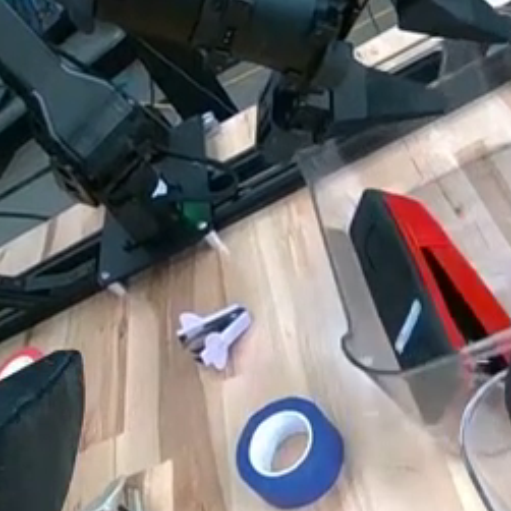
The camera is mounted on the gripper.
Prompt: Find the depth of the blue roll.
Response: It's 37.9 cm away.

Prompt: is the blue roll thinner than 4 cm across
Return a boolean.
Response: false

